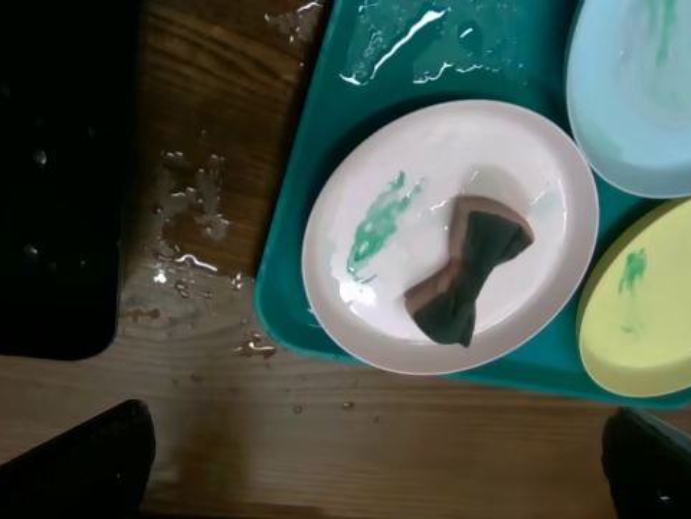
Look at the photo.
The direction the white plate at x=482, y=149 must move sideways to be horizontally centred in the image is left.
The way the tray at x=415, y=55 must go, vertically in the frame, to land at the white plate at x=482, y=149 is down.
